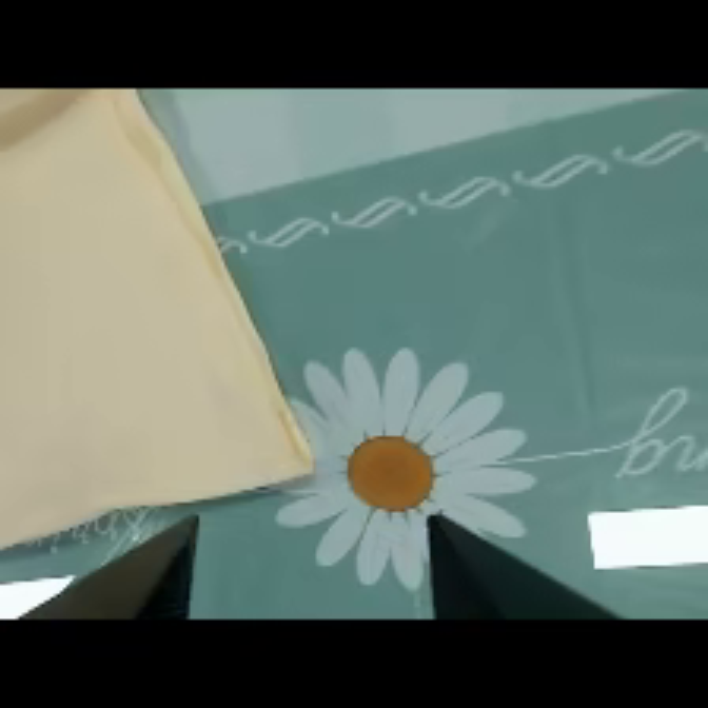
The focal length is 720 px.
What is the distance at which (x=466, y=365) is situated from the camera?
31.1 centimetres

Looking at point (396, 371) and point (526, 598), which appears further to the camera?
point (396, 371)

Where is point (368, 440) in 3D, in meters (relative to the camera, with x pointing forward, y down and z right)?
(0.331, 0.022, 0.028)

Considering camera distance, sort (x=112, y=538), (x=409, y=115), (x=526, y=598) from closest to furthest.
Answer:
1. (x=526, y=598)
2. (x=409, y=115)
3. (x=112, y=538)

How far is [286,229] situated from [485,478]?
0.141 meters

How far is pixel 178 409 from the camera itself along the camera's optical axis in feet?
1.122

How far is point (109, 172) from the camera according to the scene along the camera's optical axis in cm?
30.9

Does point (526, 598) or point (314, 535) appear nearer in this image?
point (526, 598)

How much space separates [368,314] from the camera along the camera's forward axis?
31.1 cm

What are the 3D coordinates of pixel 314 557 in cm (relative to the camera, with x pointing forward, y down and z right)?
(35.3, 8.0, 0.3)

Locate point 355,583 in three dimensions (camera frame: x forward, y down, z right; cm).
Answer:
(35.2, 9.2, 2.3)

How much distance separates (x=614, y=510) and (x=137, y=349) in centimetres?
22.7

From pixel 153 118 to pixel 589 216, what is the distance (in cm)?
18.0

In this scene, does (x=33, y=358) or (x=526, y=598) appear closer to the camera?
(x=526, y=598)

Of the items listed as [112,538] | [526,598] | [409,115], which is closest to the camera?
[526,598]

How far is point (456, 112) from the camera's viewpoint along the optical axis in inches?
10.98

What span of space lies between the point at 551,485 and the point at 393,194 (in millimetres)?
145

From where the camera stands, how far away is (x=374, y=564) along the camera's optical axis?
1.139 ft

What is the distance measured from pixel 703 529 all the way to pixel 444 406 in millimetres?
123

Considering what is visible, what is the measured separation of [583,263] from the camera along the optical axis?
0.291m

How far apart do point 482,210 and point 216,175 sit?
0.110m

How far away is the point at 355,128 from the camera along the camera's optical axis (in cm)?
28.7

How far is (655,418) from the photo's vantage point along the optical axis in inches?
12.03
